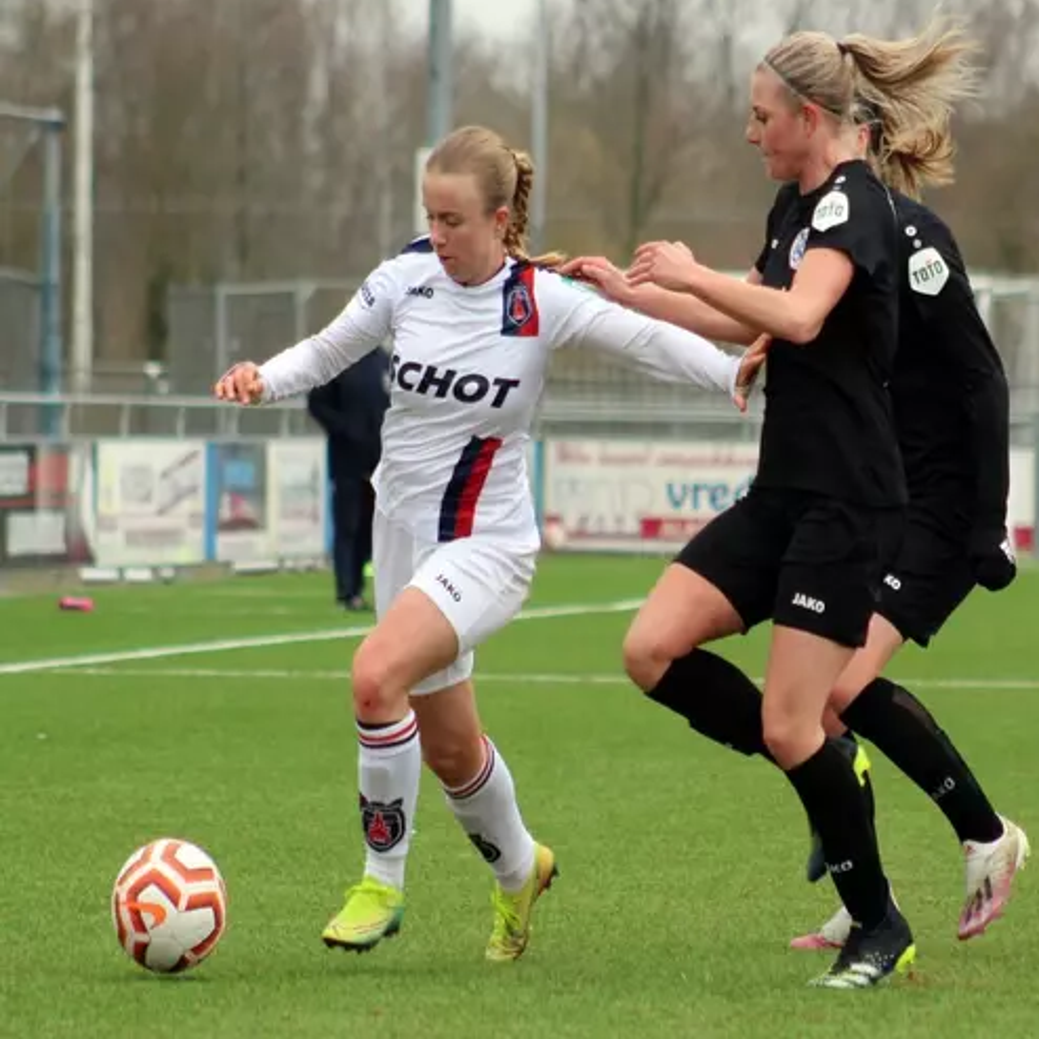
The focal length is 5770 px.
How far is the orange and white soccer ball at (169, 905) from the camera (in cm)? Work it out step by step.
Opposite edges: (169, 837), (169, 974)
Physical size: about 31.7 cm
Apparent size = 974 - 837 = 137 px
Depth = focal length * physical size / apparent size = 5770 * 31.7 / 137 = 1335.1 cm
